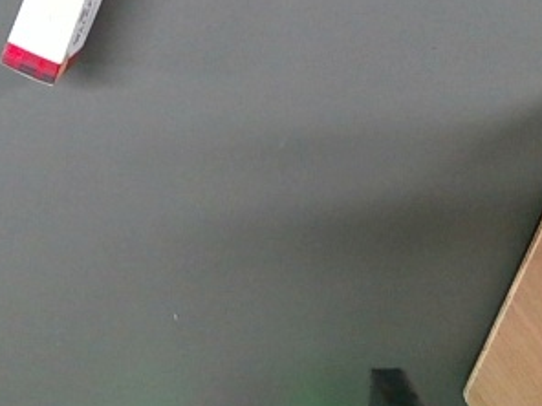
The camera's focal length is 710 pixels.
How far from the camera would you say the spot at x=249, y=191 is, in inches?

Around 25.3 in

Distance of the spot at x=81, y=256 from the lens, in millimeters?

Around 648 mm

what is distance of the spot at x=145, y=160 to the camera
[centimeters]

Around 62.1 cm

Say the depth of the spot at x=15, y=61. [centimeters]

Around 48.8 cm

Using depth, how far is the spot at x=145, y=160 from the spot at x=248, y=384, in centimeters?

Around 25.2 cm

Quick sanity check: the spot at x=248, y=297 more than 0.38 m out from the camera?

Yes

